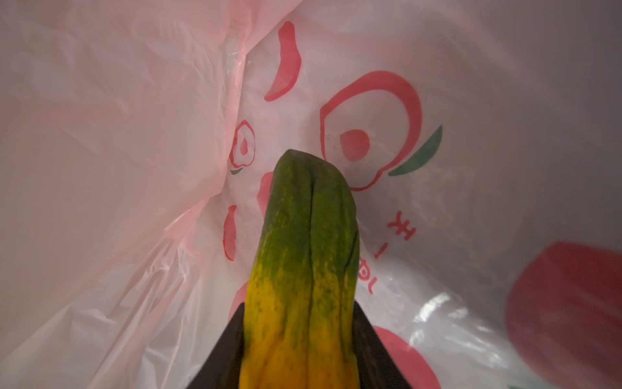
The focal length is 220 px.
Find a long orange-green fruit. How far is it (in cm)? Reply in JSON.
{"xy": [299, 351], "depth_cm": 6.6}
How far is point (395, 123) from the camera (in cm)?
11.6
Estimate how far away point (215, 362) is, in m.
0.062
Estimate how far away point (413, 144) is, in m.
0.110
